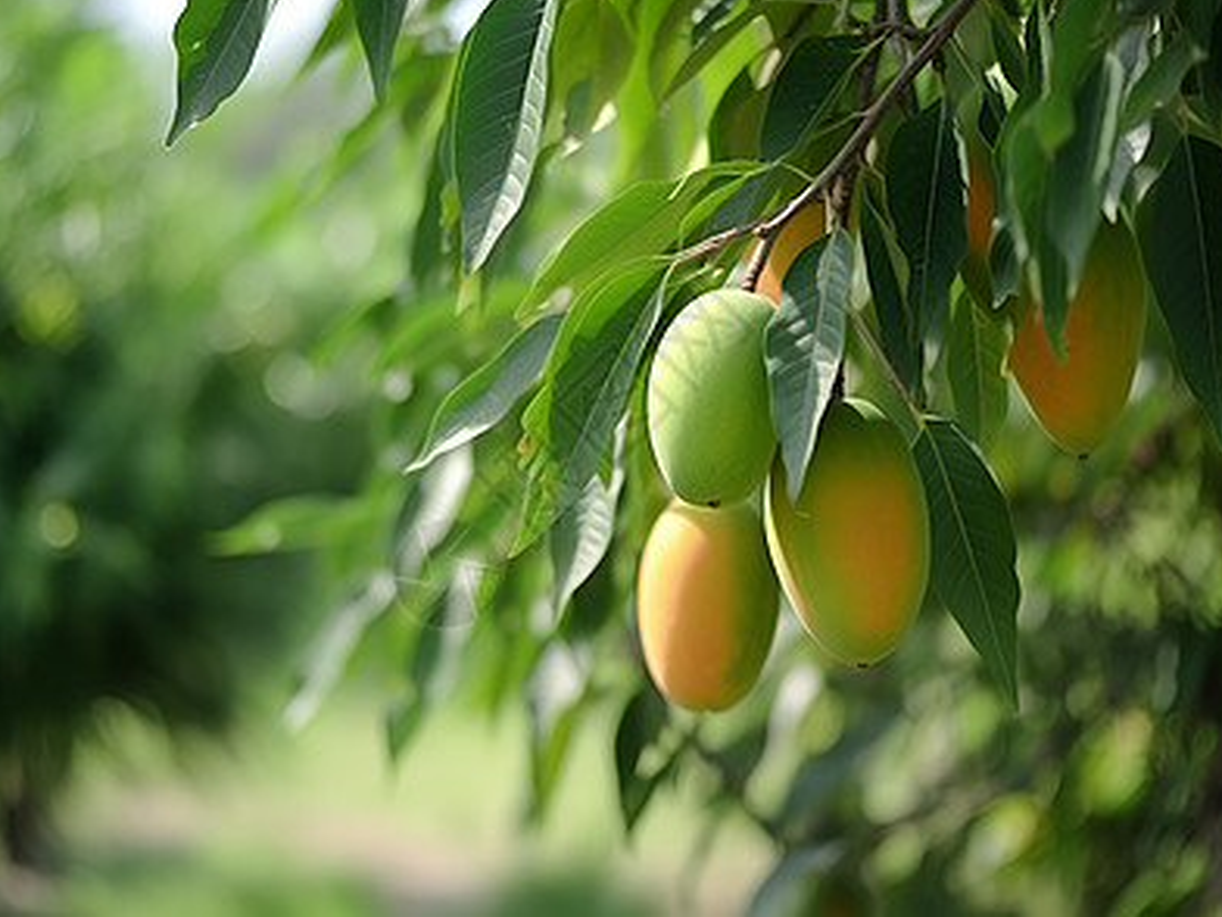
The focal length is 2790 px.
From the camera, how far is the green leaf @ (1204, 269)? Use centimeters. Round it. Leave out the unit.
120
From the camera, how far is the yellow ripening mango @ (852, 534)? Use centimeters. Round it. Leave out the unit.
115
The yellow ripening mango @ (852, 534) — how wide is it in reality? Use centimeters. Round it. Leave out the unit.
7
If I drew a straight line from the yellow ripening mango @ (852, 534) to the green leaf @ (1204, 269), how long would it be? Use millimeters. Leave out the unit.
200
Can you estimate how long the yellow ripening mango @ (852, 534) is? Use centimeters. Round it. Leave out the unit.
11
